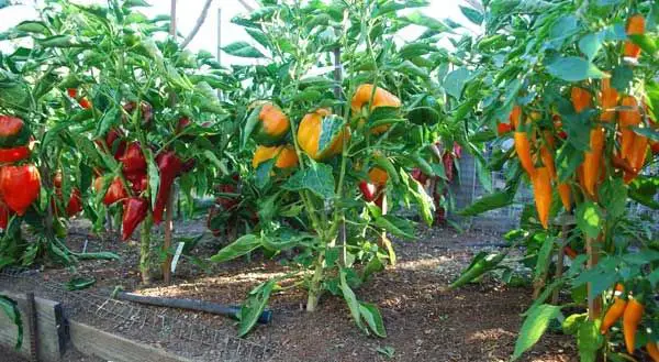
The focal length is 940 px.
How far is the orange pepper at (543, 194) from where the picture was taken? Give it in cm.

The distance between the lens and the orange pepper at (543, 194) is 180.5 cm.

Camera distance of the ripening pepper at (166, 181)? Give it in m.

Relative to the camera, the ripening pepper at (166, 181) sits at a depth of 2.384 m.

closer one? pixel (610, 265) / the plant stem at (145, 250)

Between the plant stem at (145, 250) and pixel (610, 265), the nearer to the camera turns out to be pixel (610, 265).

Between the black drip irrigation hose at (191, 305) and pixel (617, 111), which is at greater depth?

Of the pair the black drip irrigation hose at (191, 305) and pixel (617, 111), the one farther out is the black drip irrigation hose at (191, 305).

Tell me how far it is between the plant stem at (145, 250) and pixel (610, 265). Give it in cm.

Measured point to point, the plant stem at (145, 250) and pixel (610, 265) are 128.6 cm apart.

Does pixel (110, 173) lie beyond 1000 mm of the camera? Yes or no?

yes

